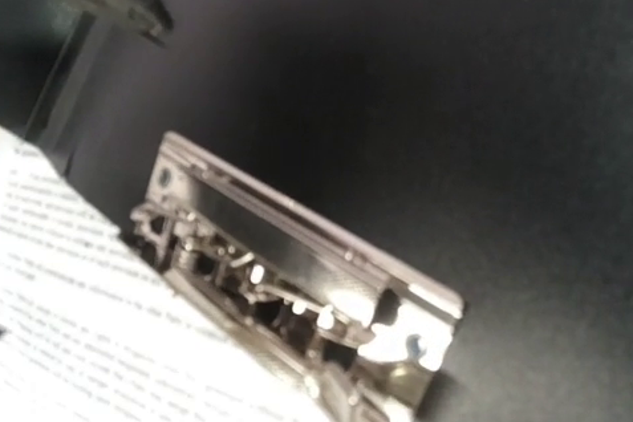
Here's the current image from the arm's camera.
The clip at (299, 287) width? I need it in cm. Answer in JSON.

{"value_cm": 3.3}

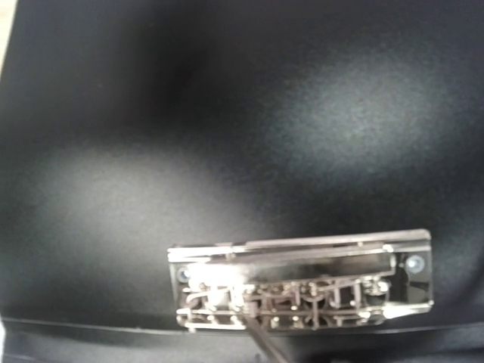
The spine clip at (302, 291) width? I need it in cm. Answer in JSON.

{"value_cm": 3.3}

